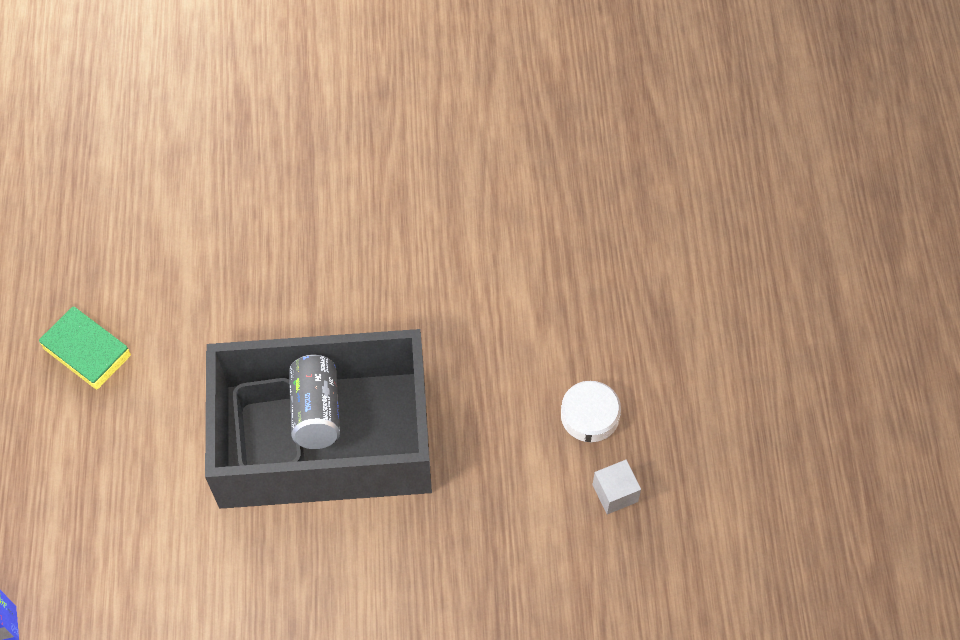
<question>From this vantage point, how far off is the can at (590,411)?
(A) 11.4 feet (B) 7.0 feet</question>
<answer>(B) 7.0 feet</answer>
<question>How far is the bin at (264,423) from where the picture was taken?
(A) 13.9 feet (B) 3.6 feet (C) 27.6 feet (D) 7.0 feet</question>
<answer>(D) 7.0 feet</answer>
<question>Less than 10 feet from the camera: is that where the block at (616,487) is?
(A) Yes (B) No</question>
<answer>(A) Yes</answer>
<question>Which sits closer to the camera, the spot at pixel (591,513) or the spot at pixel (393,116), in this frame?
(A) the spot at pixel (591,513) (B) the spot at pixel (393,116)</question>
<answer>(A) the spot at pixel (591,513)</answer>
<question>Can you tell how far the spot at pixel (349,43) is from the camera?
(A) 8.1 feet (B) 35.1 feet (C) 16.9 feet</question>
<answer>(A) 8.1 feet</answer>
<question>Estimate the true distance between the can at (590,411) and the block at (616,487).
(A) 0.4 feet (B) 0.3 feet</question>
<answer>(A) 0.4 feet</answer>
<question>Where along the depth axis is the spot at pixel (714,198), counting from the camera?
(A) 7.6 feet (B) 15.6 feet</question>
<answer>(A) 7.6 feet</answer>
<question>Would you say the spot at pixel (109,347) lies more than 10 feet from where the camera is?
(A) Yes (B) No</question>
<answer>(B) No</answer>
